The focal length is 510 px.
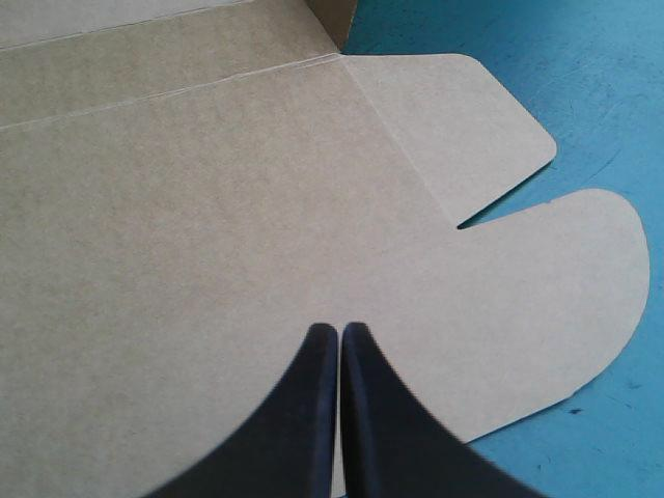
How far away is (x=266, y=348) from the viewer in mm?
252

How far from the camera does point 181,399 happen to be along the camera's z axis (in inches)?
9.31

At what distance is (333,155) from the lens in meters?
0.335

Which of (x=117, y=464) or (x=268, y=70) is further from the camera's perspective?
(x=268, y=70)

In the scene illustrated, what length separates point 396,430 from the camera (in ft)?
0.249

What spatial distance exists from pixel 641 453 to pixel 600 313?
0.069 m

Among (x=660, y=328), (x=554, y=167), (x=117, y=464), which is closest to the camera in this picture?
(x=117, y=464)

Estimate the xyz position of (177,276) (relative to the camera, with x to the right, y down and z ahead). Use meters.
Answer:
(-0.082, 0.028, 0.277)

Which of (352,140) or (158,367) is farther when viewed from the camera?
(352,140)

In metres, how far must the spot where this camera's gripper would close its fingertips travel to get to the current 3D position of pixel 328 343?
0.019

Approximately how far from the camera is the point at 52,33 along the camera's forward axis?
1.322 ft

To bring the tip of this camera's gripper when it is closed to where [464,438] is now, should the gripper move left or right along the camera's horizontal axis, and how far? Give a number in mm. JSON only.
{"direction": "right", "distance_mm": 58}

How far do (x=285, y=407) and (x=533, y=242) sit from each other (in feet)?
0.810

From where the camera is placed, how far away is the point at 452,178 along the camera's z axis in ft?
1.063

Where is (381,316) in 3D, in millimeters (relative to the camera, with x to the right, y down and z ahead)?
(26, 47, 264)

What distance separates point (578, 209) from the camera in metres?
0.311

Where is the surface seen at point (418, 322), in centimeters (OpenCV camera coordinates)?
(4.5, 5.0, 26.3)

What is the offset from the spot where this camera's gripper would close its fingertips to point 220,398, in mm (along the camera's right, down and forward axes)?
(-52, 48, 114)

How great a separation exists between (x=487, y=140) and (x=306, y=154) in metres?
0.122

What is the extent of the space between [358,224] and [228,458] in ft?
0.774

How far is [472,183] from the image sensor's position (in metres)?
0.322

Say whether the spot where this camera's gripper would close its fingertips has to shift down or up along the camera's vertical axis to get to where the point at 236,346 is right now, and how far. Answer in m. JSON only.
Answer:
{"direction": "down", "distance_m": 0.027}

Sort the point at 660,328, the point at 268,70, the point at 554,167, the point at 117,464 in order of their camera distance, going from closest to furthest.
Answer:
the point at 117,464 < the point at 660,328 < the point at 554,167 < the point at 268,70

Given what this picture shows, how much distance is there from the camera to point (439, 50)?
1.332 ft

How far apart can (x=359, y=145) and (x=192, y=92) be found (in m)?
0.128

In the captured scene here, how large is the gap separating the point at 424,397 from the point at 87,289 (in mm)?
180

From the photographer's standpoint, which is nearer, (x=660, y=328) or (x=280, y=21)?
(x=660, y=328)
